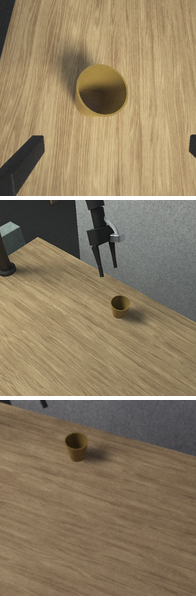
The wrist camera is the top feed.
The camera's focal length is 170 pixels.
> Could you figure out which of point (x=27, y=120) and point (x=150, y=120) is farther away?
point (x=150, y=120)
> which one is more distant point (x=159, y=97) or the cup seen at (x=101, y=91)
point (x=159, y=97)
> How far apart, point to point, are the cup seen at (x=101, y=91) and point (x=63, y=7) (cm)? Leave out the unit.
19.4
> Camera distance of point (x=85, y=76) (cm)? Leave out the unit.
25.3
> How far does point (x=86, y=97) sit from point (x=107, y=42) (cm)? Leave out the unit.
13.5
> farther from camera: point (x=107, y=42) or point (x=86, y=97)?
point (x=107, y=42)
